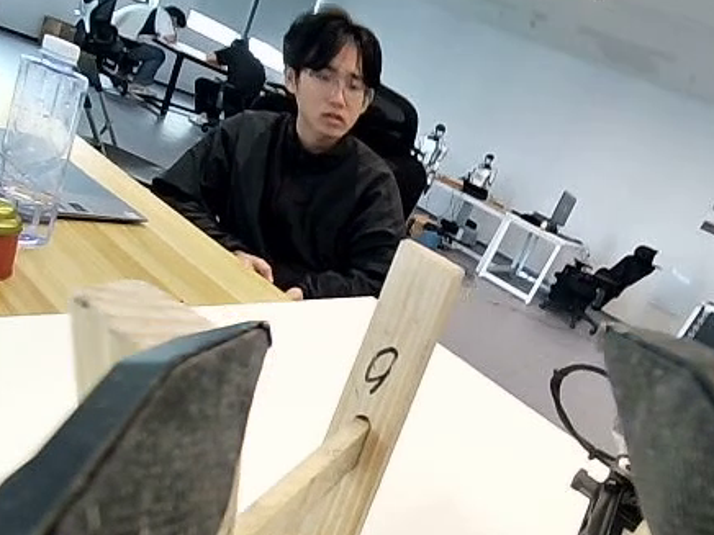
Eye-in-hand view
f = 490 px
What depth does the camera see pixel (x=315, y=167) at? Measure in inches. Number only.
44.2
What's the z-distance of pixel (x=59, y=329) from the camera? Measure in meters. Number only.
0.455
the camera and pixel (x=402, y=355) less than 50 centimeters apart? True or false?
true
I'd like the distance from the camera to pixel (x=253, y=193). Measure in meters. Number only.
1.120
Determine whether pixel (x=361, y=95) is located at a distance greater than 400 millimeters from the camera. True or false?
true
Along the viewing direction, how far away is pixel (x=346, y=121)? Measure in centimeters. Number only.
105.7
